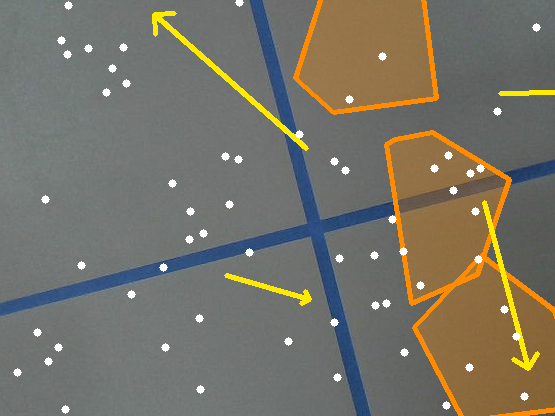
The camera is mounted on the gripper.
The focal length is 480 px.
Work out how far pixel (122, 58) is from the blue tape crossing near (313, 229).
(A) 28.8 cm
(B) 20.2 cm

(B)

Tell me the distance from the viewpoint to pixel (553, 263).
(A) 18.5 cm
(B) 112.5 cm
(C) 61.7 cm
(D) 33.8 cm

(D)

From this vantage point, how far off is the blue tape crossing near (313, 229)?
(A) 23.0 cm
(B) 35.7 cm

(B)

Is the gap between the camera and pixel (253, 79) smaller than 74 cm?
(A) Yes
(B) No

(A)

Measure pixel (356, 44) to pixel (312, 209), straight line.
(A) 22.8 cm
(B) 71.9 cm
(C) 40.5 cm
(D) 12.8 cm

(D)

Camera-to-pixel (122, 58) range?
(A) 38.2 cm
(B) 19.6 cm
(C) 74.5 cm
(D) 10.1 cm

(A)

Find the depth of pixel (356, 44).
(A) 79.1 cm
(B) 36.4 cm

(B)

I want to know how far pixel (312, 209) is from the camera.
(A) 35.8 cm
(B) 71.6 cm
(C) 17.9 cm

(A)

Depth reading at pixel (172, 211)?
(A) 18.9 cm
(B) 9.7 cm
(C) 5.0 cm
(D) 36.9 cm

(D)

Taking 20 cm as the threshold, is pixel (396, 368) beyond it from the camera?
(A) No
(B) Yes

(B)

